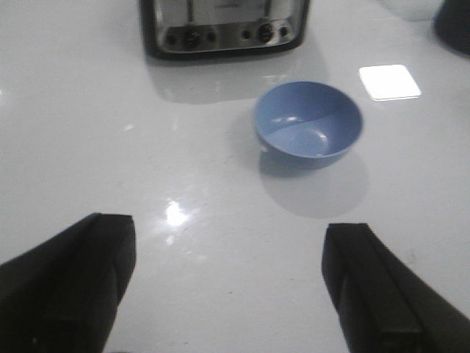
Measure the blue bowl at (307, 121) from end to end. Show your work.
True size ≈ 12.9 cm
Endpoints: (254, 110), (358, 137)
Apparent size = sqrt((358 - 254)^2 + (137 - 110)^2) = 107 px
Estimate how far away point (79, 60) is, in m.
0.60
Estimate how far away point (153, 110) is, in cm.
52.6
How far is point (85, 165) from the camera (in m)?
0.46
